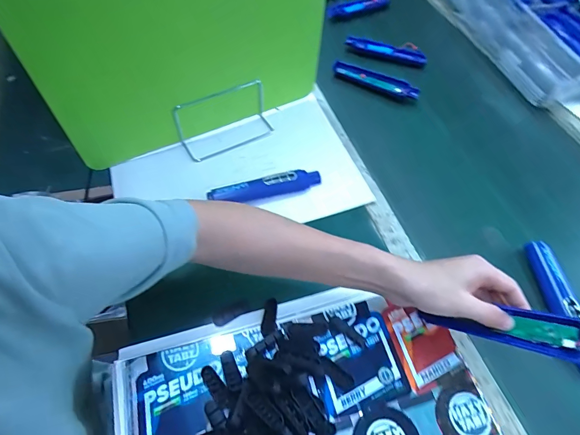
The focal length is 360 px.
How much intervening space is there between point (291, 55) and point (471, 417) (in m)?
0.557

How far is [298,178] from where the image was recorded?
545 millimetres

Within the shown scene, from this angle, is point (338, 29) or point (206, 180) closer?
point (206, 180)

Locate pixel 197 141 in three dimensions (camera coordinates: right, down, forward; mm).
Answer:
(-155, -126, 603)

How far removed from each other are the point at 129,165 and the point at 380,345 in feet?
1.468

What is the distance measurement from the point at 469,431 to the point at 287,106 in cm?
54.4

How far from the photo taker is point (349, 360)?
1.372 ft

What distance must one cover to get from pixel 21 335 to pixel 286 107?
0.523 m

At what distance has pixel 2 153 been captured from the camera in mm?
522

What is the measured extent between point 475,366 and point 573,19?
75.5 cm

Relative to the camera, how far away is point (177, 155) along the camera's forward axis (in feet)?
1.923

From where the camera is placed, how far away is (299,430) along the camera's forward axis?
355mm

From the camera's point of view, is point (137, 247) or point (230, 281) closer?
point (137, 247)

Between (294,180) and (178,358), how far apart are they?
0.942 feet

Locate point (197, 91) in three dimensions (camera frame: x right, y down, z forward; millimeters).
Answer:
(-135, -183, 526)

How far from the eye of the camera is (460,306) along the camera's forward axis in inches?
14.07

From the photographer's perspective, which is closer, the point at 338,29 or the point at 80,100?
the point at 80,100

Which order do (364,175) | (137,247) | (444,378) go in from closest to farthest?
(137,247) → (444,378) → (364,175)

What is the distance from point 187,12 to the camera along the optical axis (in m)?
0.328

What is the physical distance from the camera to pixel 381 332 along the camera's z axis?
17.05 inches

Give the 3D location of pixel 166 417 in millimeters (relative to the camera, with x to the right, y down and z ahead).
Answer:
(-127, 206, 372)

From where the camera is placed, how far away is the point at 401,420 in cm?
38.5

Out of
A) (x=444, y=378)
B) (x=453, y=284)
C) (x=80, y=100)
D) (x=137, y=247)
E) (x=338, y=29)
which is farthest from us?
(x=338, y=29)
